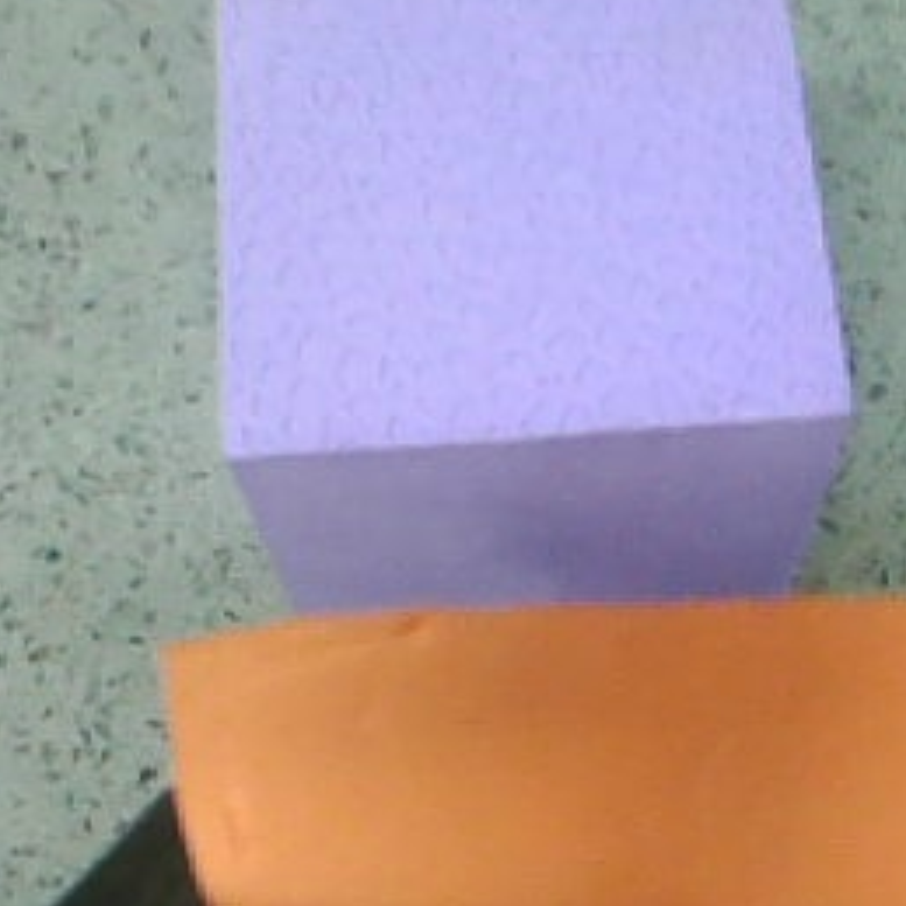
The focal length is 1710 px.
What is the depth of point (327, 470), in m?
0.16
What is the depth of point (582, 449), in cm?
16.5
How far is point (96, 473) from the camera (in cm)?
22.4
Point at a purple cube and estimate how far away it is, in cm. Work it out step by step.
Location: (540, 355)
Opposite edges: (226, 285), (827, 251)
Span in pixels = sqrt((827 - 226)**2 + (285 - 251)**2) = 602 px
Physical span ~ 5.9 cm
Distance = focal length * physical span / span in pixels = 1710 * 5.9 / 602 = 16.8 cm
